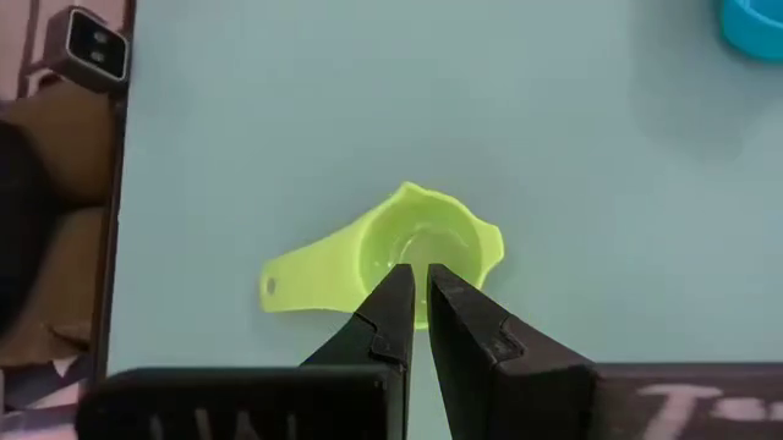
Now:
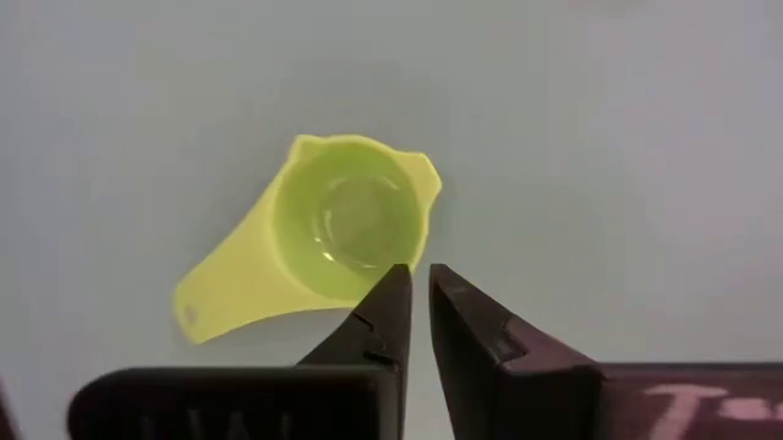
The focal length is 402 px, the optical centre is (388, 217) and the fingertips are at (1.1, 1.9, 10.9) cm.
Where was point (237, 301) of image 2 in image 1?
[311, 289]
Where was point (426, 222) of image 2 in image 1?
[483, 277]
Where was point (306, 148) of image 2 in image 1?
[408, 193]
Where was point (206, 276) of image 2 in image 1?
[293, 262]
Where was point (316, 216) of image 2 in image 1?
[396, 246]
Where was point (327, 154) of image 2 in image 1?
[422, 202]
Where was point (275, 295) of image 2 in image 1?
[342, 295]
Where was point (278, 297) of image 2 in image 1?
[343, 297]
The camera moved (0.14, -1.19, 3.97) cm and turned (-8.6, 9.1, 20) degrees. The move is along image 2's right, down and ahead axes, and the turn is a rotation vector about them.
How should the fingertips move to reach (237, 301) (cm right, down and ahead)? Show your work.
In image 1: (311, 289)
Lens distortion: small
Corrected for the turn = (311, 289) rotated by (8.6, -9.1, -20) degrees = (266, 264)
Disparity in y = 264 − 301 = -37 px
Pixels from centre = 264 − 217 = 47 px
Depth = (focal length × move down − pixels from centre × move ahead) ÷ disparity = (402 × (-1.19) − 47 × 3.97) ÷ (-37) = (-478.38 − 186.59) ÷ (-37) = -664.97 ÷ (-37) = 18.0 cm
Right of the camera = (x − centre x) × depth ÷ focal length = (237 − 388) × 18.0 ÷ 402 = -6.8 cm
Down from the camera = (y − centre y) × depth ÷ focal length = (301 − 217) × 18.0 ÷ 402 = 3.8 cm
Offset = (right, down, depth) − fingertips = (-6.8, 3.8, 18.0) − (1.1, 1.9, 10.9) = (-7.9, 1.9, 7.1) cm
Between the fingers? no
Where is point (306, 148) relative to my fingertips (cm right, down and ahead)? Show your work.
In image 1: (408, 193)
Lens distortion: small
Corrected for the turn = (408, 193) rotated by (8.6, -9.1, -20) degrees = (325, 138)
Disparity in x = 325 − 306 = 19 px
Pixels from centre = 325 − 388 = -63 px
Depth = (focal length × move right − pixels from centre × move ahead) ÷ disparity = (402 × 0.14 − (-63) × 3.97) ÷ 19 = (56.28 − (-250.11)) ÷ 19 = 306.39 ÷ 19 = 16.1 cm
Right of the camera = (x − centre x) × depth ÷ focal length = (306 − 388) × 16.1 ÷ 402 = -3.3 cm
Down from the camera = (y − centre y) × depth ÷ focal length = (148 − 217) × 16.1 ÷ 402 = -2.8 cm
Offset = (right, down, depth) − fingertips = (-3.3, -2.8, 16.1) − (1.1, 1.9, 10.9) = (-4.4, -4.7, 5.2) cm
Between the fingers? no
